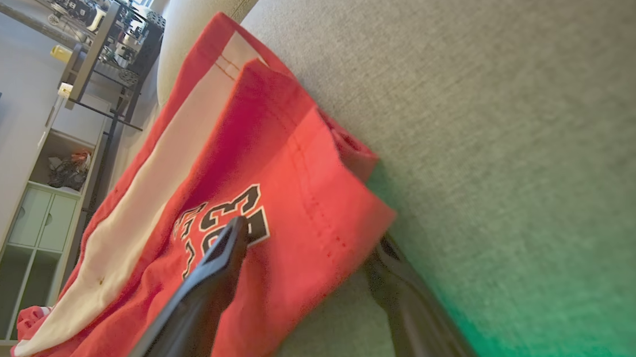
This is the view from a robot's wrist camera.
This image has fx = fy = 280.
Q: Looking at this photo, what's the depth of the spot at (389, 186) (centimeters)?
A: 9.1
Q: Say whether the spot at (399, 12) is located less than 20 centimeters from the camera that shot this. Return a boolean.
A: True
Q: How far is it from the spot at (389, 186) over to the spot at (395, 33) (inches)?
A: 2.4
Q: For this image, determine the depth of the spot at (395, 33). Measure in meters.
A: 0.108
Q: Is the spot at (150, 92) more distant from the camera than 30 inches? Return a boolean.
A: True
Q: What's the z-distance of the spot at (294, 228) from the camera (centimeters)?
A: 9.1
